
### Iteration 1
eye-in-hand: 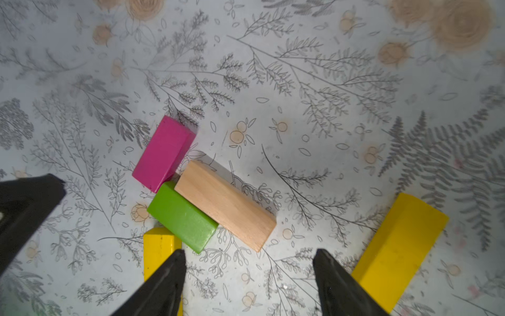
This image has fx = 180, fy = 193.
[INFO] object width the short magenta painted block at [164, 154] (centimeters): 3.1
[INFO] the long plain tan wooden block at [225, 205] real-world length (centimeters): 9.0

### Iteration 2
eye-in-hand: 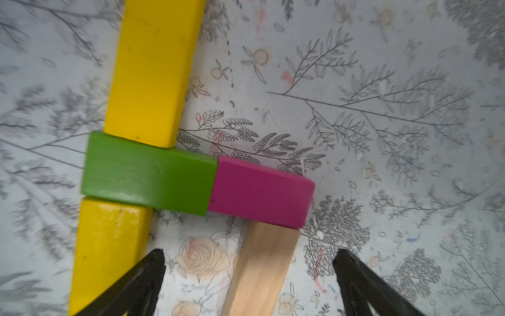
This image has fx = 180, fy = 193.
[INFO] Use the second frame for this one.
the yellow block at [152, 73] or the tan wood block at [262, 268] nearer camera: yellow block
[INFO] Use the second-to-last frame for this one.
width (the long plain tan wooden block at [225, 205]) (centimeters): 3.2
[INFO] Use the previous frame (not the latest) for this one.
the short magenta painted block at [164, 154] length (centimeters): 6.2
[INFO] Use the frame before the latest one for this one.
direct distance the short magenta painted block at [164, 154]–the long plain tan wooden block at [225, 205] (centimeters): 6.9
